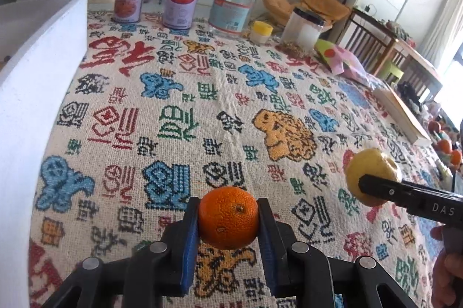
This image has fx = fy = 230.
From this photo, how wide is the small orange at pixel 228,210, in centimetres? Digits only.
2.8
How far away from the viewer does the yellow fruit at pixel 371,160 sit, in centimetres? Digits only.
20.4
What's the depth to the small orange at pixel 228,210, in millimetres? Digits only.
99
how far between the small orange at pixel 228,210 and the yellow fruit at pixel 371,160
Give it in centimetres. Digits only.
18.5
